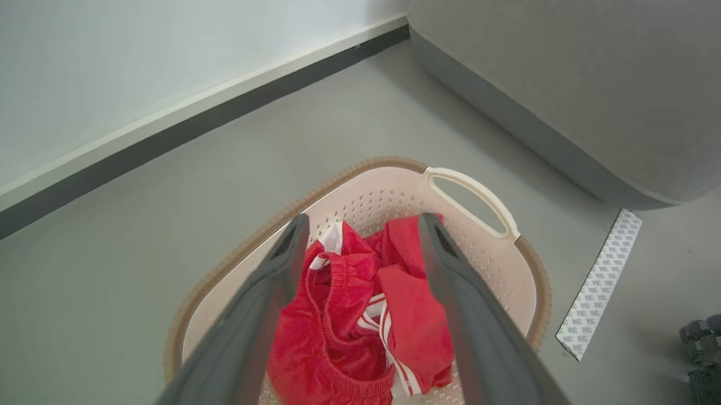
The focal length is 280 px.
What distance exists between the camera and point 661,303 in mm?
373

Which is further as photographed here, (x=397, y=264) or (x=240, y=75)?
(x=240, y=75)

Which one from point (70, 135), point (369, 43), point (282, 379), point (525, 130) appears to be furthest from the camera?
point (369, 43)

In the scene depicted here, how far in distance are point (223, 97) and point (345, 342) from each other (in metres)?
0.411

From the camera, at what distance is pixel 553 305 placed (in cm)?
36.8

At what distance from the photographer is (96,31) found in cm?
28.1

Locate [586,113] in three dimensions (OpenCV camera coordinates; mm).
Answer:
(302, -138, 354)

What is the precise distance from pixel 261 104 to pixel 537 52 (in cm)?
44.2

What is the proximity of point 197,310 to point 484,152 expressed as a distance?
1.613ft

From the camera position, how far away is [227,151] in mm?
441

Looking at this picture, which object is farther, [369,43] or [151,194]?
[369,43]

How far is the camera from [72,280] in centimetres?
31.5

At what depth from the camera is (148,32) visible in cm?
31.7

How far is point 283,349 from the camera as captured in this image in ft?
0.880

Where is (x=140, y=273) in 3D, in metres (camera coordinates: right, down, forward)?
(-0.274, 0.072, 0.331)

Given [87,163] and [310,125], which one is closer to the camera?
[87,163]

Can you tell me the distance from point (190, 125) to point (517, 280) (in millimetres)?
496

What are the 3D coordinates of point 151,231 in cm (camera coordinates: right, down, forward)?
(-28.1, 2.1, 35.9)

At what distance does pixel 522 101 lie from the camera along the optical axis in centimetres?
40.8

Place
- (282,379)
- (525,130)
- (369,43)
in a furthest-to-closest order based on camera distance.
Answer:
1. (369,43)
2. (525,130)
3. (282,379)

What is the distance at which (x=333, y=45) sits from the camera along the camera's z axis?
20.44 inches

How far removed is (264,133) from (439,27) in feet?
1.115

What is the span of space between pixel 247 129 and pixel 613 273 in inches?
24.64
